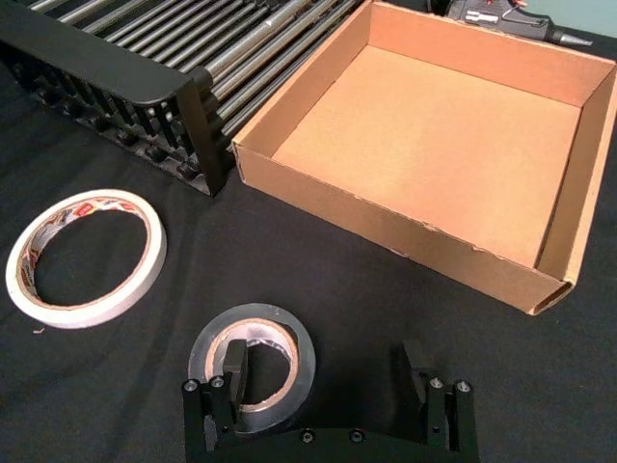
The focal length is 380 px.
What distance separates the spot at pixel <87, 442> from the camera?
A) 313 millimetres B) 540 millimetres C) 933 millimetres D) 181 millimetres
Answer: D) 181 millimetres
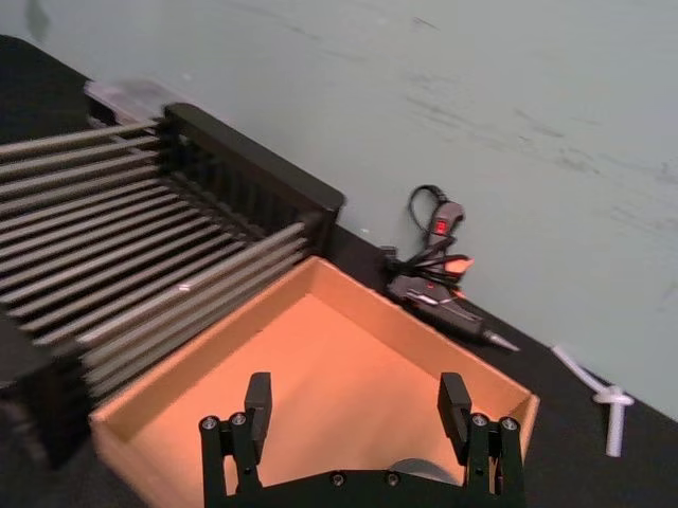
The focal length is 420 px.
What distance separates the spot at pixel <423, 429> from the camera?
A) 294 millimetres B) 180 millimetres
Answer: A) 294 millimetres
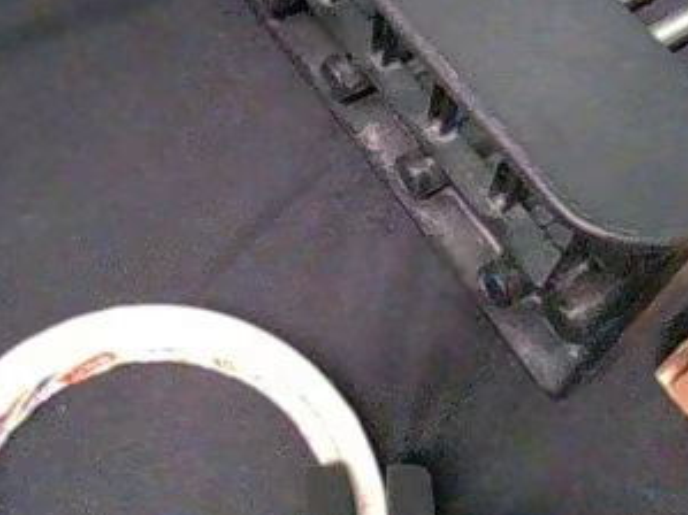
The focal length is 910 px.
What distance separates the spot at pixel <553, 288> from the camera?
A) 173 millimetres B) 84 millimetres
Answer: A) 173 millimetres
